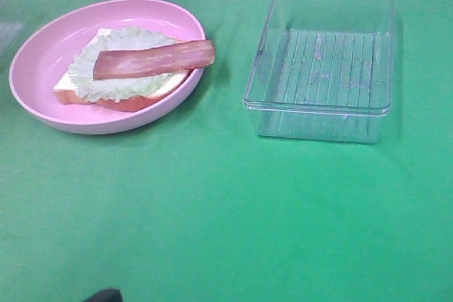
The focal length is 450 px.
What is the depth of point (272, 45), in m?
0.48
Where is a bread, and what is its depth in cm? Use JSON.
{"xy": [65, 89], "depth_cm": 45.0}
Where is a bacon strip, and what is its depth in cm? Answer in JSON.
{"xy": [115, 64], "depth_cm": 43.7}
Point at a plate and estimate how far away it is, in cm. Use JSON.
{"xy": [47, 53], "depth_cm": 50.5}
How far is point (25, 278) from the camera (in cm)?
36.0
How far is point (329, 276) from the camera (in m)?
0.34
